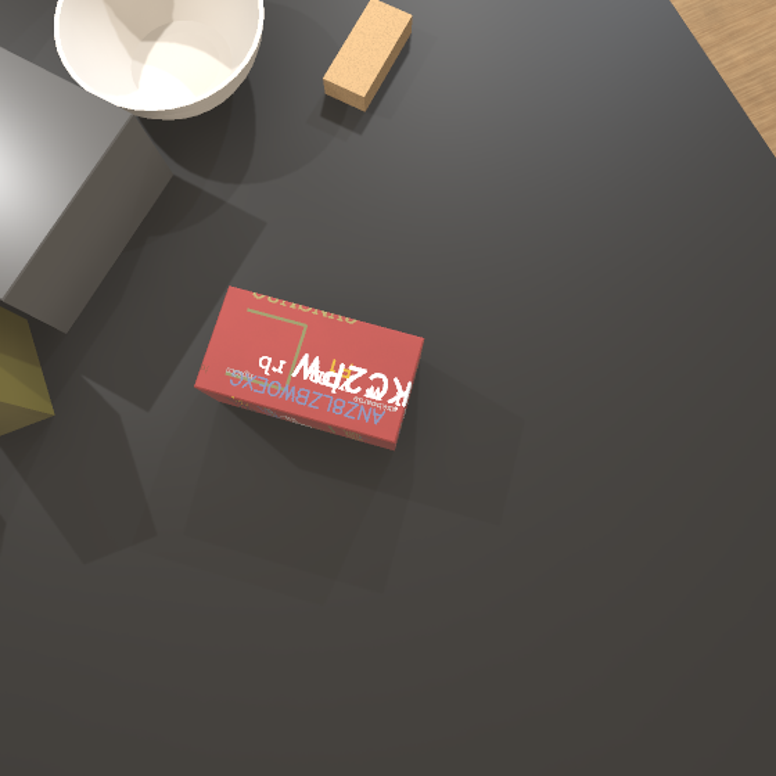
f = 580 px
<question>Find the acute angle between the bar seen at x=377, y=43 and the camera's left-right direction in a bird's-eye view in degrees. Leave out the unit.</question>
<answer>63</answer>
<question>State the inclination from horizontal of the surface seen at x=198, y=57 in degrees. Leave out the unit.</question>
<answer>0</answer>
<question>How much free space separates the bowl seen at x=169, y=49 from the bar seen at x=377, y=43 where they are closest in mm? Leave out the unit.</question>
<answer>43</answer>
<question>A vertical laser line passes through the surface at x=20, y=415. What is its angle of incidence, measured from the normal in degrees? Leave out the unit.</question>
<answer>90</answer>
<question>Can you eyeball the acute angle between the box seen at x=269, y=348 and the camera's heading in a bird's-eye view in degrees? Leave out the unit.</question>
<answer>73</answer>
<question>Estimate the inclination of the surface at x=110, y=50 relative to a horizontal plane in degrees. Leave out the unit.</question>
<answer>46</answer>
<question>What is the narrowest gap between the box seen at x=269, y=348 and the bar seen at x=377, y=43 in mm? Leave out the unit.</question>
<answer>155</answer>
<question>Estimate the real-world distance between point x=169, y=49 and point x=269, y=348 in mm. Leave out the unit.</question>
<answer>241</answer>
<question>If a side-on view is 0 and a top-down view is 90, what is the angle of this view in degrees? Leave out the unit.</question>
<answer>79</answer>
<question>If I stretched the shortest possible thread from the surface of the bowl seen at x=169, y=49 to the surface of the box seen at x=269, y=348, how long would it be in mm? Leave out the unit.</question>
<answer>117</answer>
